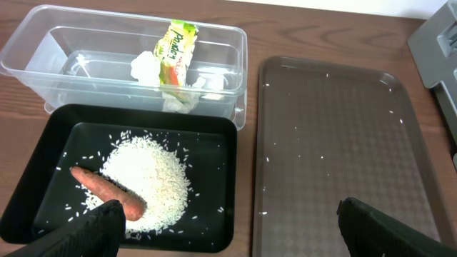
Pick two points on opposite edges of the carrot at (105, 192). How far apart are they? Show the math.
True size ≈ 2.3 cm
Endpoints: (101, 199), (112, 184)
Size in the image = √((112 − 101)² + (199 − 184)²) = 19 px
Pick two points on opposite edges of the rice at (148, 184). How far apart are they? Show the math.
True size ≈ 14.8 cm
Endpoints: (127, 139), (167, 226)
Size in the image = √((167 − 127)² + (226 − 139)²) = 96 px
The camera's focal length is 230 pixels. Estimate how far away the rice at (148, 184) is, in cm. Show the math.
Distance = focal length × true size ÷ size in the image = 230 × 14.8 ÷ 96 = 35.5 cm
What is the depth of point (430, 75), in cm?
48.4
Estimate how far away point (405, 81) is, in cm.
49.7
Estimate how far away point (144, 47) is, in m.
0.411
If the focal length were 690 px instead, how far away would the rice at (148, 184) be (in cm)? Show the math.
Distance = focal length × true size ÷ size in the image = 690 × 14.8 ÷ 96 = 106.4 cm
